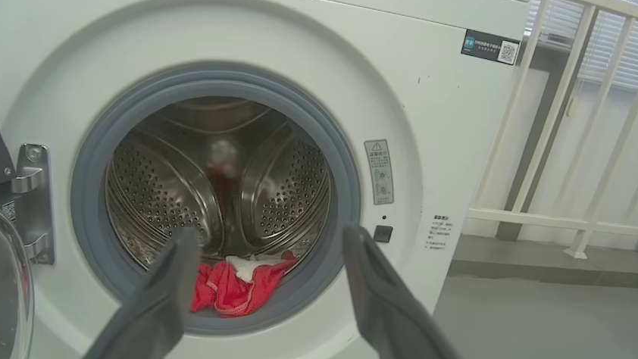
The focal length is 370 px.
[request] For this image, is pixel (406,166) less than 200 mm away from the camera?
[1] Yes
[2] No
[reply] [2]
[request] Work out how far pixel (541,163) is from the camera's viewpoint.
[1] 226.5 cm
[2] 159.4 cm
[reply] [2]
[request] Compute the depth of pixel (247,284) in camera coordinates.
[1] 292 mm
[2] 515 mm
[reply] [2]
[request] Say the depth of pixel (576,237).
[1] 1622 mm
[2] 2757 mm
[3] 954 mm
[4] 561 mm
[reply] [1]
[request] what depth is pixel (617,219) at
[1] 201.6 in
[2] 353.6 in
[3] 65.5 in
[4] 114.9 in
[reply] [3]
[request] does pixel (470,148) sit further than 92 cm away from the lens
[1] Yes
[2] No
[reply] [2]
